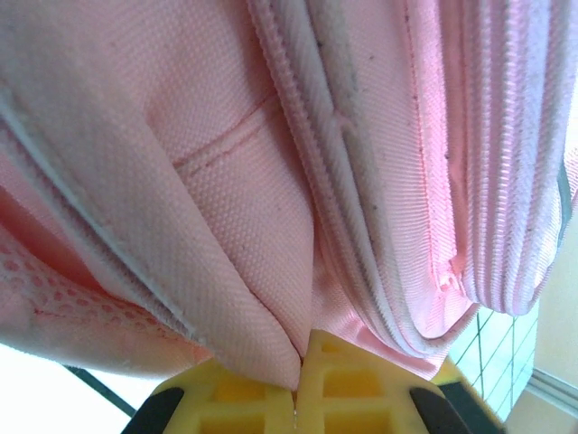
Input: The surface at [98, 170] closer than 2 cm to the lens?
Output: No
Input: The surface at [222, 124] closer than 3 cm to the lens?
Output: No
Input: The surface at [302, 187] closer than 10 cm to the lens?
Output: Yes
